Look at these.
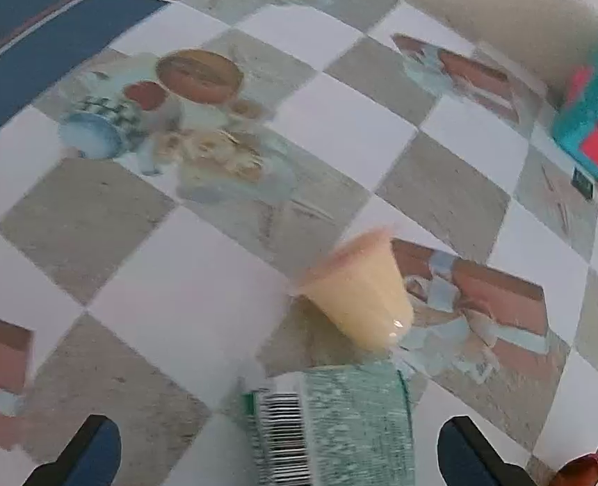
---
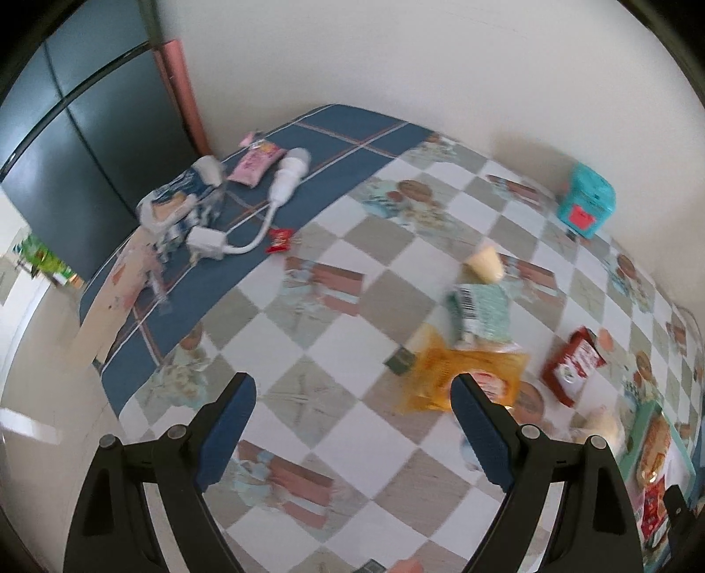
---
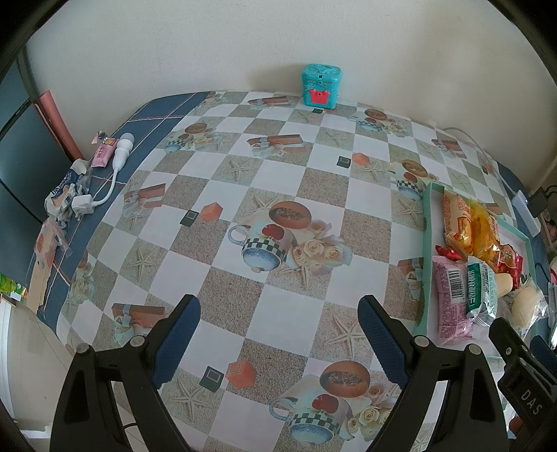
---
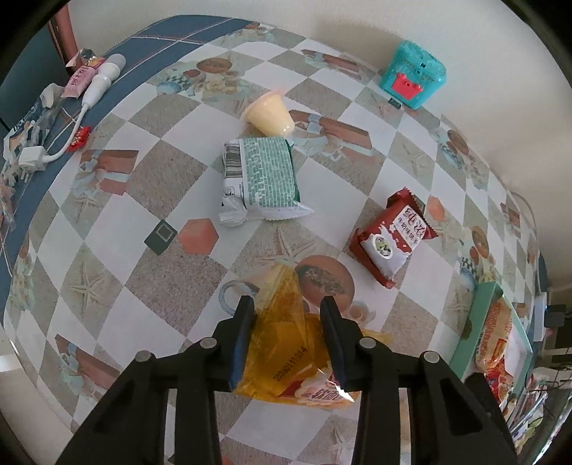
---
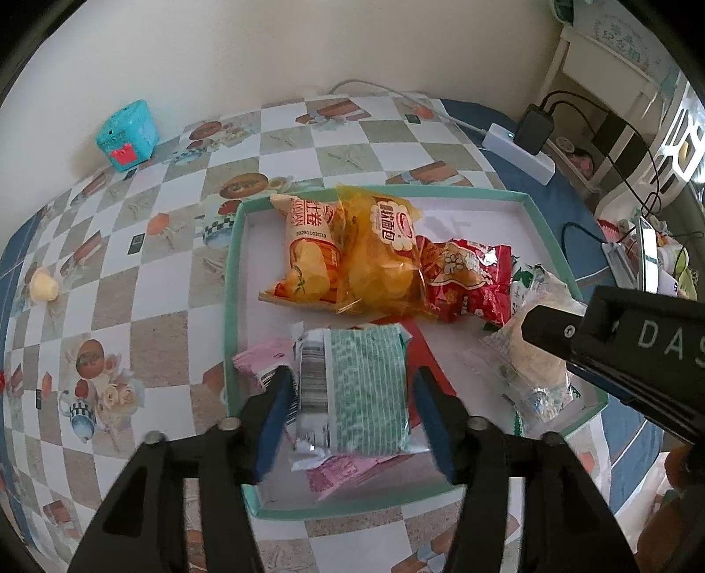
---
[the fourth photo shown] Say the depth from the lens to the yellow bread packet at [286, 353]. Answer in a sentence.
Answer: The camera is separated from the yellow bread packet at [286, 353] by 0.094 metres.
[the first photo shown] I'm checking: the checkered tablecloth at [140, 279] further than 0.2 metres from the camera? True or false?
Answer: false
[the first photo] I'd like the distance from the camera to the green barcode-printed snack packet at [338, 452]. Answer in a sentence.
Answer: Seen from the camera, the green barcode-printed snack packet at [338, 452] lies at a depth of 0.124 metres.
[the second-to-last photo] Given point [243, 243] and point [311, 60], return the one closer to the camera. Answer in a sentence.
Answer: In the comparison between point [243, 243] and point [311, 60], the closer to the camera is point [243, 243].
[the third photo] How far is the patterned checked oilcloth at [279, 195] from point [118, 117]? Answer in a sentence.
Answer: The actual distance between the patterned checked oilcloth at [279, 195] and point [118, 117] is close to 0.898 metres.
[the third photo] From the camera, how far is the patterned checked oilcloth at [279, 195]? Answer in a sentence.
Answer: The estimated depth of the patterned checked oilcloth at [279, 195] from the camera is 0.282 metres.
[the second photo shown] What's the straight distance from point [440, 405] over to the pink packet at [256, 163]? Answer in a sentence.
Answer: Point [440, 405] and the pink packet at [256, 163] sit about 0.398 metres from each other.
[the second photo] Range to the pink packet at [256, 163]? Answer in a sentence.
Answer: The distance from the camera to the pink packet at [256, 163] comes out to 0.358 metres.
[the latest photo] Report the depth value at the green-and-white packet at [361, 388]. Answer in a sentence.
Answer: From the lens, the green-and-white packet at [361, 388] is about 0.119 metres away.
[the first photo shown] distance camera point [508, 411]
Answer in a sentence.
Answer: Point [508, 411] appears at a camera distance of 0.168 metres.
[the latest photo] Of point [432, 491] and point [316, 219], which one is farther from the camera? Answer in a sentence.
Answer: From the camera's viewpoint, the farther of point [316, 219] and point [432, 491] is point [316, 219].
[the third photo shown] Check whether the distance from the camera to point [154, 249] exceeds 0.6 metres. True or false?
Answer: false
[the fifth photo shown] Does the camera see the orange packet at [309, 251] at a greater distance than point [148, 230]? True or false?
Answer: false
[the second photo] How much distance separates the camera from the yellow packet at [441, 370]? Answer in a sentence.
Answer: The camera is separated from the yellow packet at [441, 370] by 0.192 metres.
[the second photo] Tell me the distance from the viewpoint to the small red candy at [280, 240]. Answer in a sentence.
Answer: The small red candy at [280, 240] sits 0.295 metres from the camera.
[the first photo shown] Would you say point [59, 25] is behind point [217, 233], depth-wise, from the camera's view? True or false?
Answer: true
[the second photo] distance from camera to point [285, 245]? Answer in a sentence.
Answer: The camera is separated from point [285, 245] by 0.301 metres.
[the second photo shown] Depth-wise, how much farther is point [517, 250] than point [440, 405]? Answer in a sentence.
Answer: Taking point [440, 405] as the reference, point [517, 250] is farther away by 0.104 metres.
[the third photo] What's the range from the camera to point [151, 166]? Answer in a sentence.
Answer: Point [151, 166] lies at roughly 0.336 metres from the camera.
